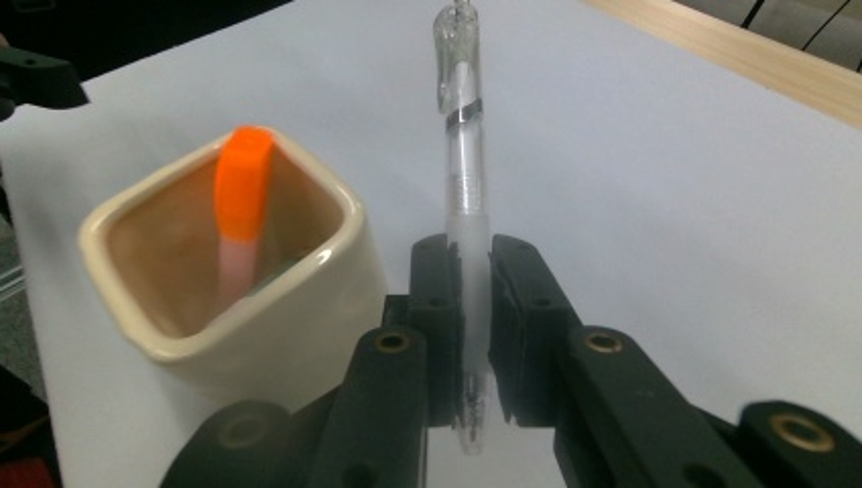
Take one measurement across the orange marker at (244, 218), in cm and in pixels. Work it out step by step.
Physical size ≈ 1.8 cm
Endpoints: (214, 215), (262, 221)
Apparent size = √((262 − 214)² + (221 − 215)²) = 48 px
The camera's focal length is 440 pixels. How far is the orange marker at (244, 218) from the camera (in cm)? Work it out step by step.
Depth = focal length × physical size / apparent size = 440 × 1.8 / 48 = 16.5 cm
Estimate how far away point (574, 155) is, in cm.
30.6
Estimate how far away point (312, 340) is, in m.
0.16
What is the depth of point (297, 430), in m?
0.06
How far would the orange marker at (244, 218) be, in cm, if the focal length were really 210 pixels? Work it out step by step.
Depth = focal length × physical size / apparent size = 210 × 1.8 / 48 = 7.9 cm
